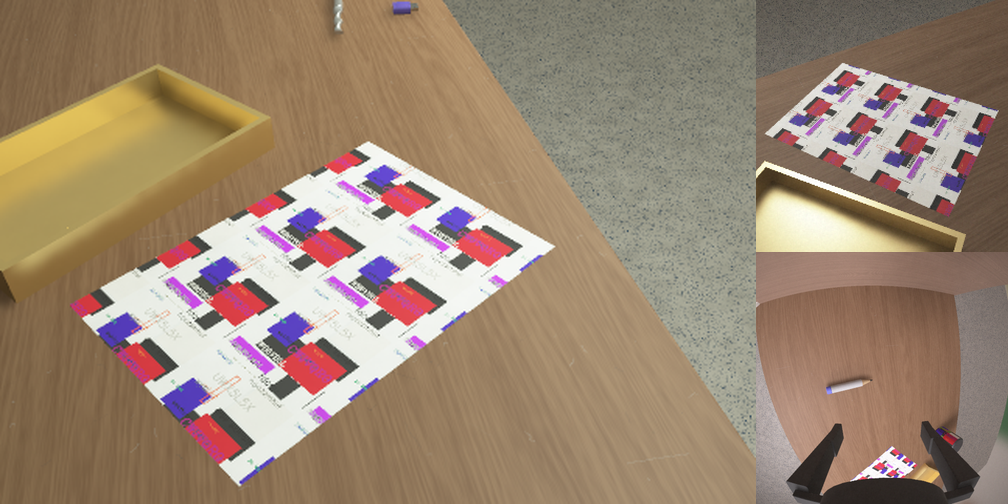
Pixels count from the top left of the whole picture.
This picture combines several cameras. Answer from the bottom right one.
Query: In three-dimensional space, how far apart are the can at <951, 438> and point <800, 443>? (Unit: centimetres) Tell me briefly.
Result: From the can at <951, 438> to point <800, 443> it is 49.0 centimetres.
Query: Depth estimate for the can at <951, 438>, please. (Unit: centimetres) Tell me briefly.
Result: The range from the camera to the can at <951, 438> is 44.9 centimetres.
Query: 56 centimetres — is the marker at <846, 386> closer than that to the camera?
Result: Yes
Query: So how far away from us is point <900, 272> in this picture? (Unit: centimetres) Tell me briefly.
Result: From the lens, point <900, 272> is about 25.7 centimetres away.
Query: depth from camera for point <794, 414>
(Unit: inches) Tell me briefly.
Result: From the lens, point <794, 414> is about 12.1 inches away.
